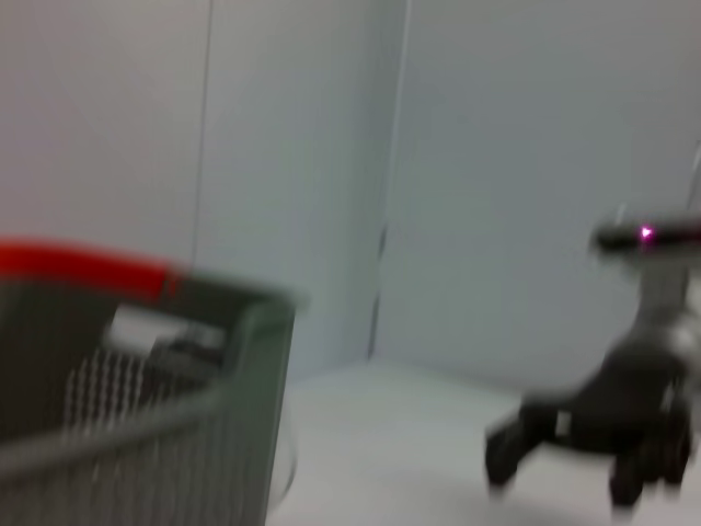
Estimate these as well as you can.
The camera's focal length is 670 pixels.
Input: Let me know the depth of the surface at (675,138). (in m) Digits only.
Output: 0.827
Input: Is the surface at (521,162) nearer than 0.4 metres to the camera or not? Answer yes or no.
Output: no
